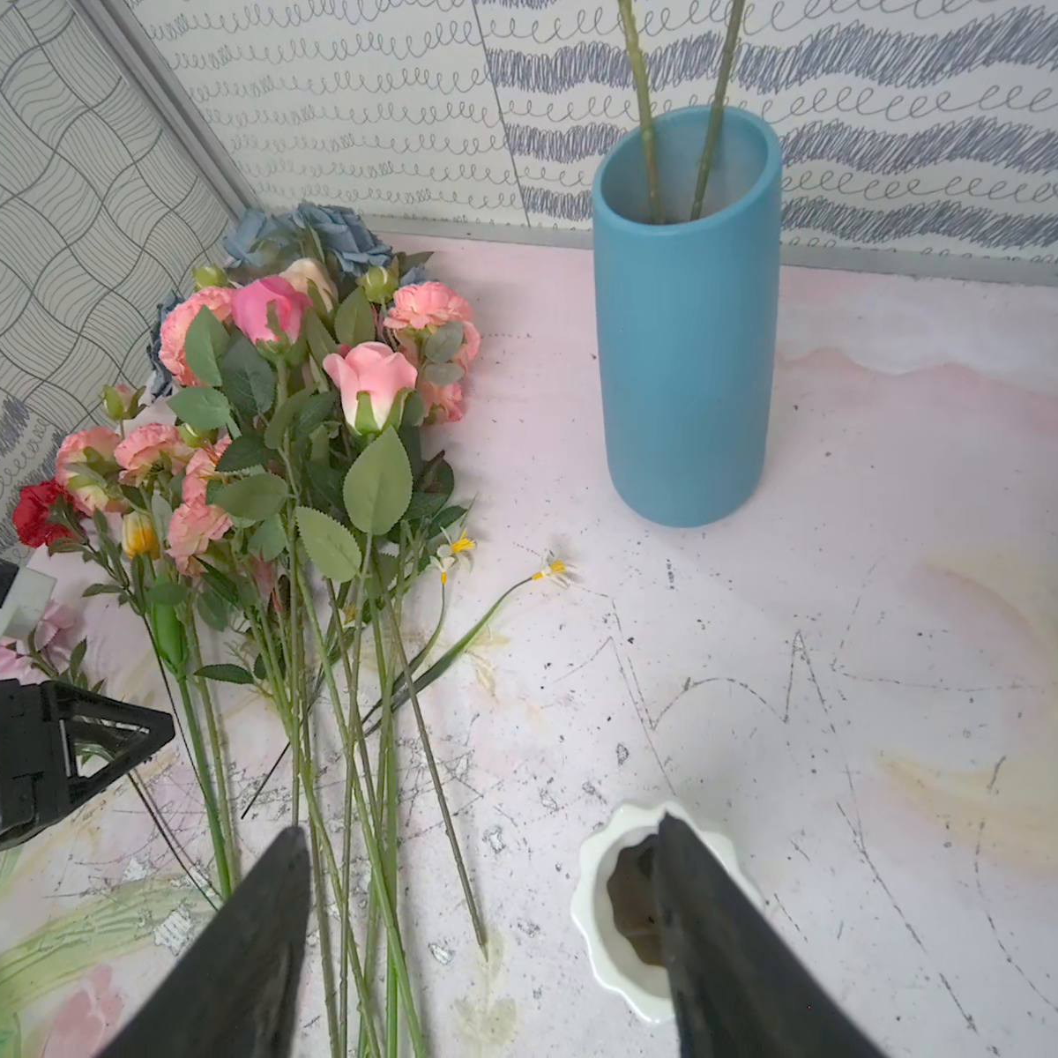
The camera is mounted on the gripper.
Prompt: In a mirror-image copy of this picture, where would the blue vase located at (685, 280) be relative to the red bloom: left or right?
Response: Left

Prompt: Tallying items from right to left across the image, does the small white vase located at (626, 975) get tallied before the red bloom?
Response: Yes

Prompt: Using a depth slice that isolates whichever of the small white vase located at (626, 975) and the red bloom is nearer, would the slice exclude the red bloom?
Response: Yes

